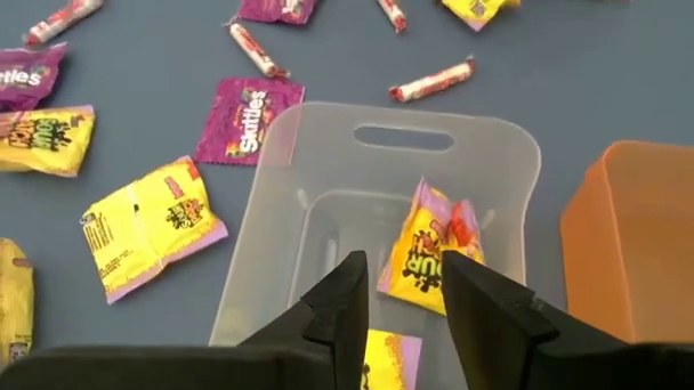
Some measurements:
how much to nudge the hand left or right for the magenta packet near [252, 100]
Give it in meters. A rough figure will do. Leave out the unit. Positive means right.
-0.10
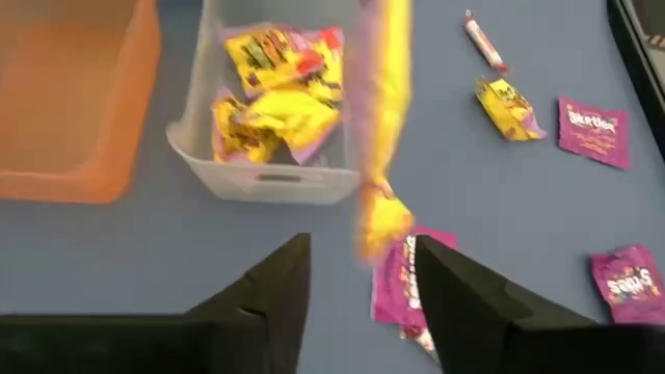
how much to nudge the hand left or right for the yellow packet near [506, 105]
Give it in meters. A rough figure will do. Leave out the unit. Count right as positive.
0.16
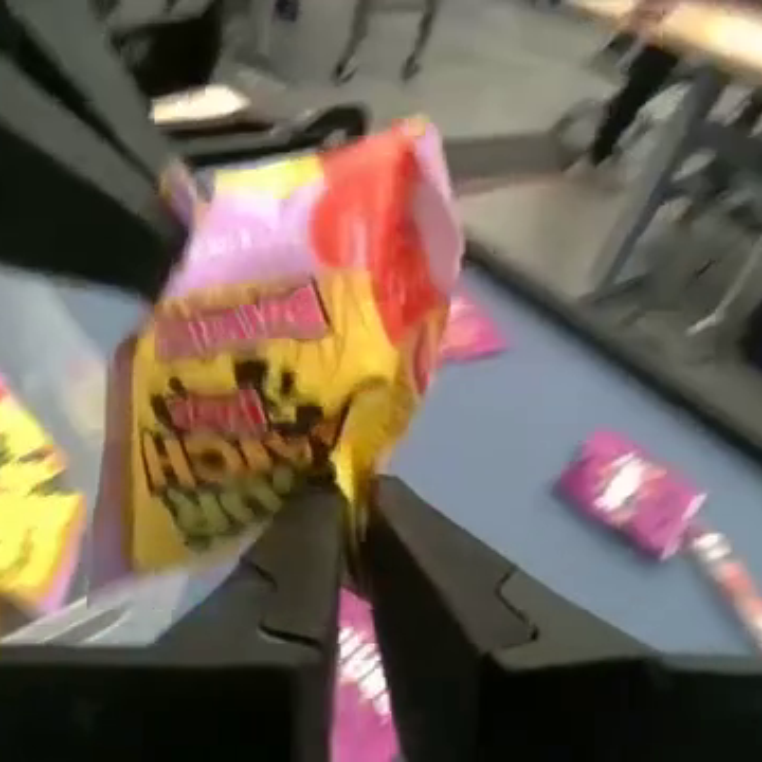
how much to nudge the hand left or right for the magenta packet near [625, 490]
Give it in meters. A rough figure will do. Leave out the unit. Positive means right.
0.18
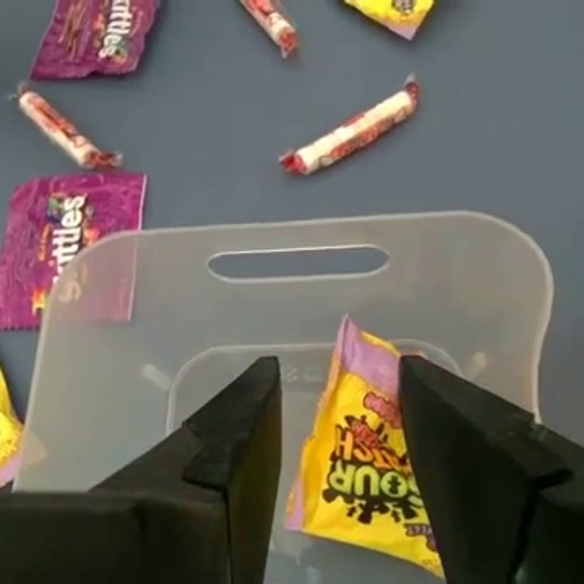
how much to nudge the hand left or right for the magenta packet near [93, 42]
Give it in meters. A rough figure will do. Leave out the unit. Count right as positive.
-0.13
